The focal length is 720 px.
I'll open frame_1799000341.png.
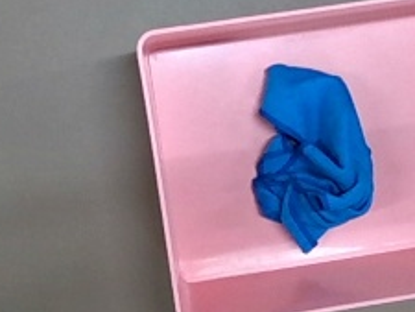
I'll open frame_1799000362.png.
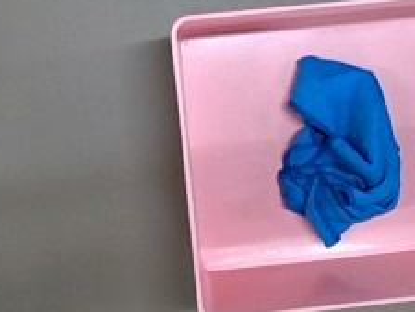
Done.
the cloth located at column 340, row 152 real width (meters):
0.096
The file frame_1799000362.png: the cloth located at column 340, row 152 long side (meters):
0.159
